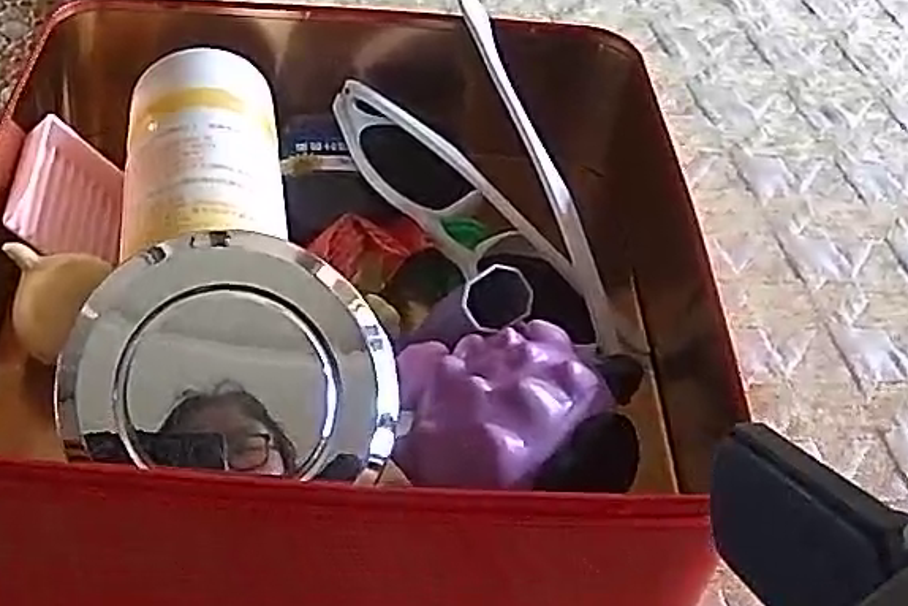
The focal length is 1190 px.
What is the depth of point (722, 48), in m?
0.49
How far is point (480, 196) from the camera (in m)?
0.35
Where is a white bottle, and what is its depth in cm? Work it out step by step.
Position in the image: (201, 109)
Edges: (125, 157), (278, 143)
Size in pixels = sqrt((278 - 125)^2 + (157 - 143)^2) = 154 px
Actual size: about 4.3 cm
Distance = focal length * actual size / size in pixels = 1190 * 4.3 / 154 = 33.2 cm
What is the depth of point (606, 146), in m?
0.38
